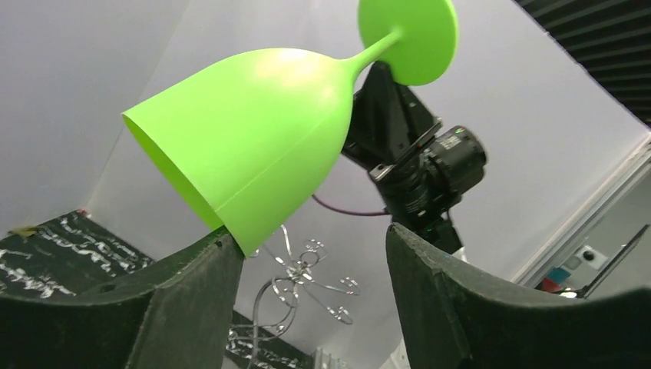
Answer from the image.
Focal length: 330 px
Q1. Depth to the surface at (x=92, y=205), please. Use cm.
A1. 87.1

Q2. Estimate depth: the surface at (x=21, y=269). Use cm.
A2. 62.7

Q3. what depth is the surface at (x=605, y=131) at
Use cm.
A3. 73.6

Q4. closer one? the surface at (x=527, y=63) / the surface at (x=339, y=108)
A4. surface at (x=339, y=108)

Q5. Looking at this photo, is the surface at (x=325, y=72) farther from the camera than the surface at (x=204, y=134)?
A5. Yep.

